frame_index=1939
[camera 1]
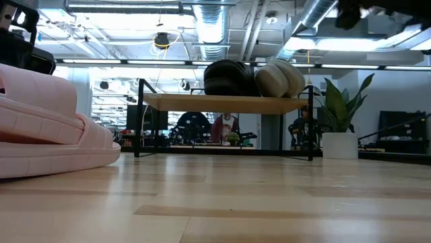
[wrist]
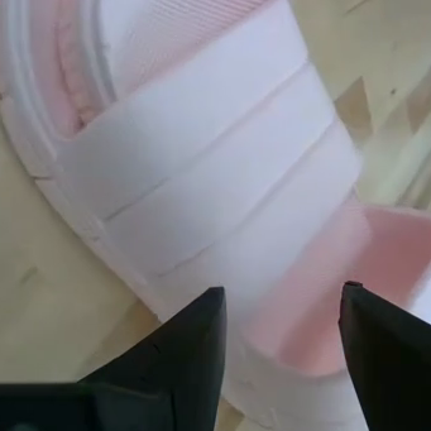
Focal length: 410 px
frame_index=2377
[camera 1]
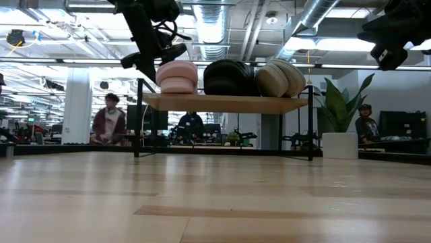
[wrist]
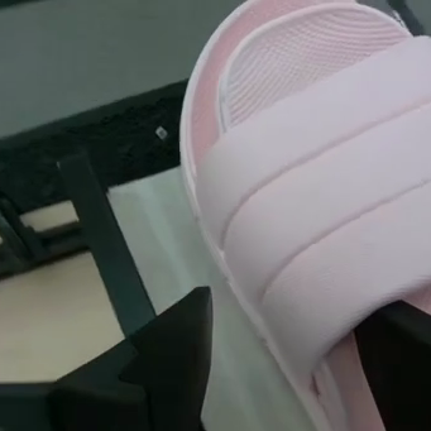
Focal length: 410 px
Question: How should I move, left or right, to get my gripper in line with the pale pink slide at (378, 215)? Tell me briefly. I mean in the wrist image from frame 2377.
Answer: Confirmed: right.

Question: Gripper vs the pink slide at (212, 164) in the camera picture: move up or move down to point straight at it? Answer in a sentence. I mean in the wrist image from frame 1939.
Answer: Camera frame says up.

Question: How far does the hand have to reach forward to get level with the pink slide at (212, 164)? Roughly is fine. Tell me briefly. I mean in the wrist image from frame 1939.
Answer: 1 inch in the pointing direction.

